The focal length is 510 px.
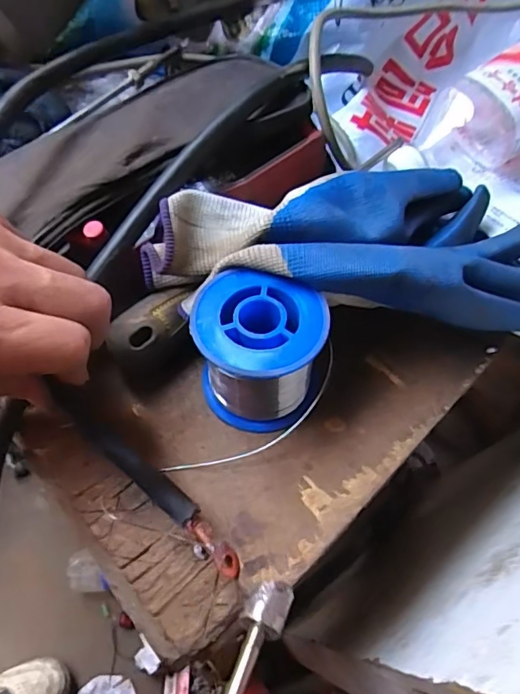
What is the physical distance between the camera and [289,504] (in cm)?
24.9

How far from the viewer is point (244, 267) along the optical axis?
250mm

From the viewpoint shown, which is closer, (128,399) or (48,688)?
(128,399)

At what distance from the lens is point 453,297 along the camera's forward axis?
25.2 centimetres

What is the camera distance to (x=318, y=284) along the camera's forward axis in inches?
9.52

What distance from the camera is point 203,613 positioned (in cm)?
23.6

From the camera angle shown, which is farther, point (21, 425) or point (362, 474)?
point (21, 425)

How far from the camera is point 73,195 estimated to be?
270 millimetres

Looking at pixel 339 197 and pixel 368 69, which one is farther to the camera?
pixel 368 69

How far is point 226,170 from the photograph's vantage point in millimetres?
303

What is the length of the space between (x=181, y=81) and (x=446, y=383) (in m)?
0.264

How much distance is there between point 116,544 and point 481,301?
0.221m

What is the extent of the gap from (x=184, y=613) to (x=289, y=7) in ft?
1.369

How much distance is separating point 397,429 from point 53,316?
0.180 metres

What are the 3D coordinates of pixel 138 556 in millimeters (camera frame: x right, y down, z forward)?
(-60, 103, 250)

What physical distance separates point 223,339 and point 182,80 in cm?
21.7

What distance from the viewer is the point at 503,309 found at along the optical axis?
0.265 metres

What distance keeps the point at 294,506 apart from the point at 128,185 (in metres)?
0.194

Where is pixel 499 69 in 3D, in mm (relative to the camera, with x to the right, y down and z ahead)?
(161, -187, 341)

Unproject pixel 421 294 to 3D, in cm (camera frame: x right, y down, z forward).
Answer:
(8.0, -2.6, 24.9)

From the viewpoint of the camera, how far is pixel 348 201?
0.893 ft

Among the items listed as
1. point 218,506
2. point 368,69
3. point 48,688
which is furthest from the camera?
point 48,688

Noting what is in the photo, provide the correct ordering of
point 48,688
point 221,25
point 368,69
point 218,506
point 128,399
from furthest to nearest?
point 48,688
point 221,25
point 368,69
point 128,399
point 218,506
